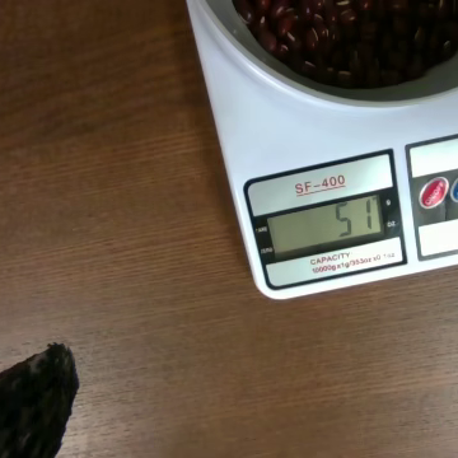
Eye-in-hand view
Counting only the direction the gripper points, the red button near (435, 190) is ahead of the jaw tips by 10.6 cm.
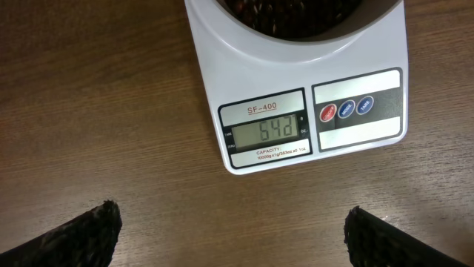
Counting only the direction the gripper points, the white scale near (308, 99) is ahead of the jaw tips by 10.9 cm.
